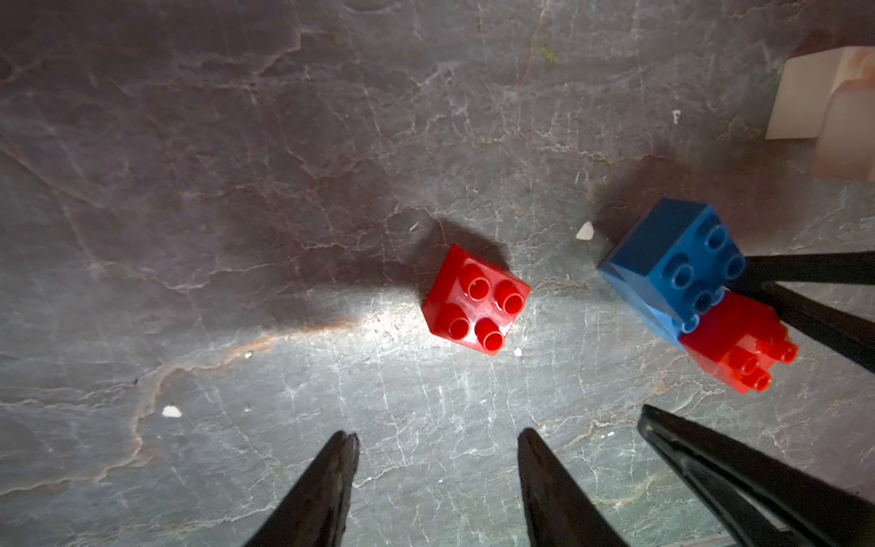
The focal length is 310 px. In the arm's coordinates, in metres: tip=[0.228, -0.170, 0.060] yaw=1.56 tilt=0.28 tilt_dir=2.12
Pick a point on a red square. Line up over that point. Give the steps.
Red square: at (475, 302)
Going straight down, the gripper lands at: (409, 354)
Offset right in the picture: about 0.023 m
Offset up in the picture: about 0.030 m
Picture right, in the arm's axes = (cos(yaw), sin(yaw)) = (cos(1.56), sin(1.56)) = (0.011, 1.000)
Picture up, in the arm's axes = (-sin(yaw), cos(yaw)) = (-1.000, 0.011)
Move = offset right * picture right + offset up * picture up = 0.023 * (0.011, 1.000) + 0.030 * (-1.000, 0.011) = (-0.030, 0.023) m
New position = tip + move = (0.228, -0.170) + (-0.030, 0.023) = (0.198, -0.147) m
Distance to move = sqrt((-0.030)^2 + 0.023^2) = 0.038 m
Lined up to begin with (within 0.02 m)? 0.038 >= 0.02, so no
